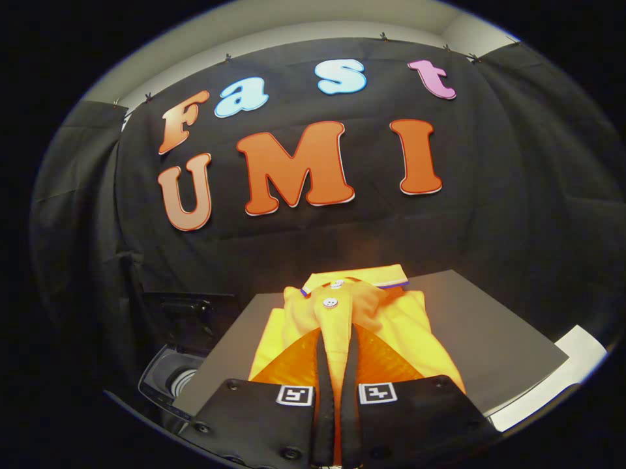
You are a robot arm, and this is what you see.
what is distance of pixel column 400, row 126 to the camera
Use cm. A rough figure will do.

Seen from the camera, pixel column 400, row 126 lies at a depth of 66 centimeters.

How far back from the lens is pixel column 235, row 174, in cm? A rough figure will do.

In camera coordinates, pixel column 235, row 174 has a depth of 75 centimeters.

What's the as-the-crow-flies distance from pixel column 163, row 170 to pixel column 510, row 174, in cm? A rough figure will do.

Between pixel column 163, row 170 and pixel column 510, row 174, the distance is 161 centimeters.

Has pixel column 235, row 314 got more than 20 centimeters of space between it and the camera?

Yep.

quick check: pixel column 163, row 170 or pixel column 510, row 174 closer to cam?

Of pixel column 510, row 174 and pixel column 163, row 170, the one nearer the lens is pixel column 510, row 174.

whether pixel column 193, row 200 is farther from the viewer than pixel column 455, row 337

Yep.

